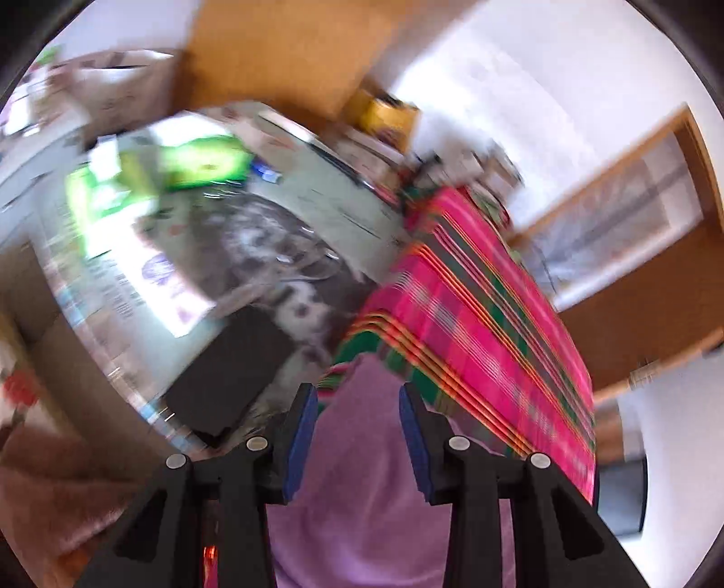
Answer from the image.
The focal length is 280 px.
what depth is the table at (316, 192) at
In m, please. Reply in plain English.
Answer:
Maybe 0.452 meters.
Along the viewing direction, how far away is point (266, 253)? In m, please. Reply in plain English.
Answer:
It's roughly 0.346 meters from the lens.
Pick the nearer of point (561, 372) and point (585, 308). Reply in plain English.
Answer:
Point (561, 372) is closer.
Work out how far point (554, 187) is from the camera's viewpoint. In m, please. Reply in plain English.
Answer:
Depth: 1.005 meters.
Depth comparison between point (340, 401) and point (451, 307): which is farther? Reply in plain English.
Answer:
Point (451, 307) is the farther one.
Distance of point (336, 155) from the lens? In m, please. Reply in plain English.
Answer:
Roughly 0.530 meters.
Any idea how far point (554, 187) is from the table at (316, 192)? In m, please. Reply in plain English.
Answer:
It comes to 1.244 meters.
